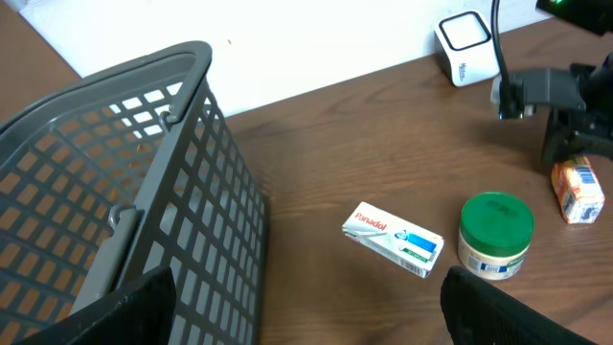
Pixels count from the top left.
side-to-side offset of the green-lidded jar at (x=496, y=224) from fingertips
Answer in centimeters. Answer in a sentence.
The left-right offset of the green-lidded jar at (x=496, y=224) with respect to the end effector is 18.7 centimeters to the right.
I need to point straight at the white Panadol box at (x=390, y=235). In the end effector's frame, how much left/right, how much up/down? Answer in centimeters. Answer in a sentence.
To line the gripper up with the white Panadol box at (x=390, y=235) in its own frame, it should move 10.4 centimeters to the right and 17.3 centimeters down.
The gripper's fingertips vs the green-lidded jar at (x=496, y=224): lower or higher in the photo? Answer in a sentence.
In the photo, the gripper's fingertips appear lower than the green-lidded jar at (x=496, y=224).
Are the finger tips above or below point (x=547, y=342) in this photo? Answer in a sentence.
The finger tips appear above point (x=547, y=342) in the photo.
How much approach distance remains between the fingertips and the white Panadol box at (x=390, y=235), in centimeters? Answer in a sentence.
The approach depth from the fingertips to the white Panadol box at (x=390, y=235) is about 24.9 centimeters.
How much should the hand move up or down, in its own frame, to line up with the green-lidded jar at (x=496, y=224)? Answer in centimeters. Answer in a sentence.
The gripper's vertical error to the green-lidded jar at (x=496, y=224), expressed in its own frame, is 11.0 centimeters down.
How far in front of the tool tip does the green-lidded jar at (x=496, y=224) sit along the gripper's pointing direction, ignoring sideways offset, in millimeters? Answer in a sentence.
Along the gripper's pointing direction, the green-lidded jar at (x=496, y=224) lies ahead of the fingertips by 183 millimeters.
